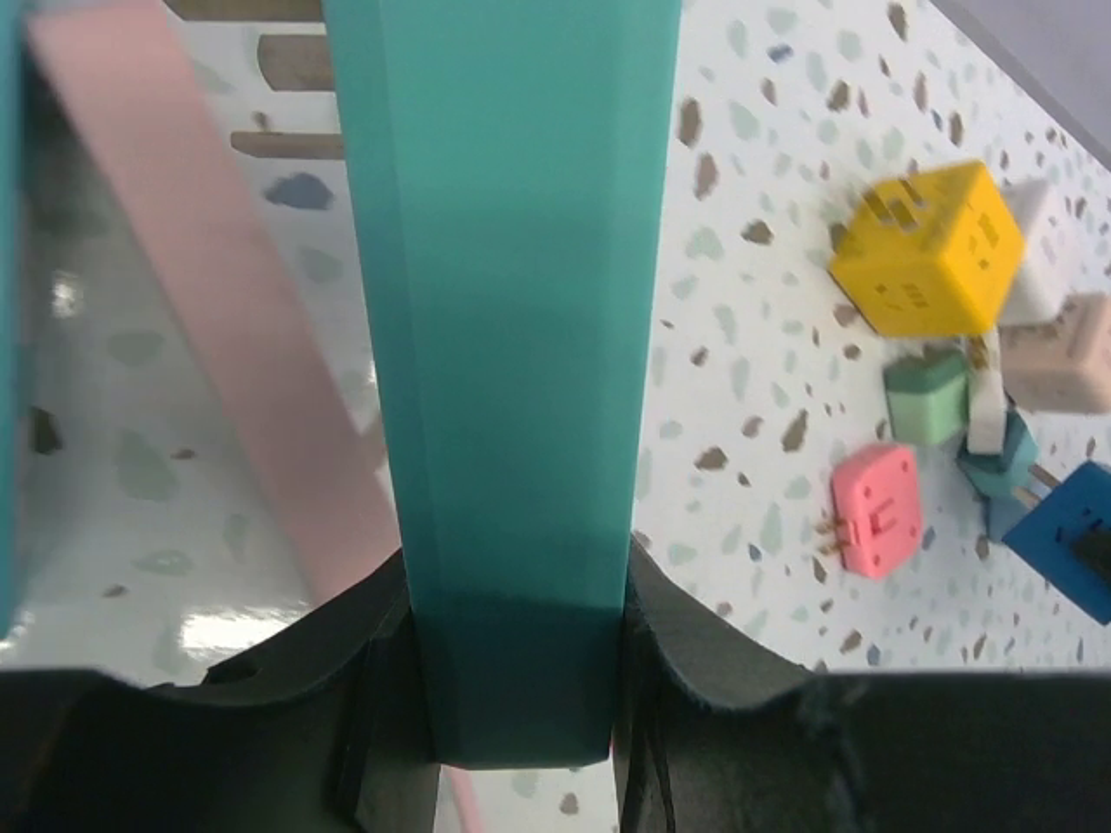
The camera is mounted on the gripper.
Question: How far does the camera sit from the teal cube at x=997, y=476?
Answer: 41.1 cm

Question: Quick one: is the yellow cube at x=927, y=259 under 4.6 cm wide? Write 1 for yes and 0 for no.
Answer: 0

Question: Judging by the image, how wide do you think the green cube at x=927, y=386 is?
Answer: 4.4 cm

Question: closer to camera: the green cube at x=927, y=386 or the yellow cube at x=927, y=259?
Answer: the yellow cube

